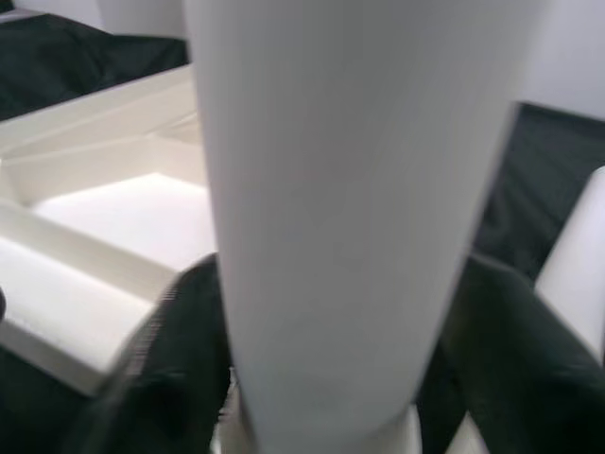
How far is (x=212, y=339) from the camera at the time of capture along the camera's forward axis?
2.37 inches

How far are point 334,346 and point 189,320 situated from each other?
2.3 centimetres

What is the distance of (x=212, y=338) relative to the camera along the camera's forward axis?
60 millimetres

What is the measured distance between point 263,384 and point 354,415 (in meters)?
0.02

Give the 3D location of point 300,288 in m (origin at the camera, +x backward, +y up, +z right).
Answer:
(-0.053, -0.009, 0.000)

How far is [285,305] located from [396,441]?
0.04 metres

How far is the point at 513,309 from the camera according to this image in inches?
2.50

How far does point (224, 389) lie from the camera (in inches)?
2.49

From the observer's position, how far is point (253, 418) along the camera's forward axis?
0.223 ft

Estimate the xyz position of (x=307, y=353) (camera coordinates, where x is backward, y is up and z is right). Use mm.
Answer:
(-56, -19, 1)

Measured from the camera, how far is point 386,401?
0.06m

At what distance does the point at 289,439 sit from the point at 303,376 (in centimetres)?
1.5

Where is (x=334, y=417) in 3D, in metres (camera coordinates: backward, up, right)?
(-0.061, -0.032, 0.005)

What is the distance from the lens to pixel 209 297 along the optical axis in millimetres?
64

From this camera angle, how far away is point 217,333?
6.1 cm

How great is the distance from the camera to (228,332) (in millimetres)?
64
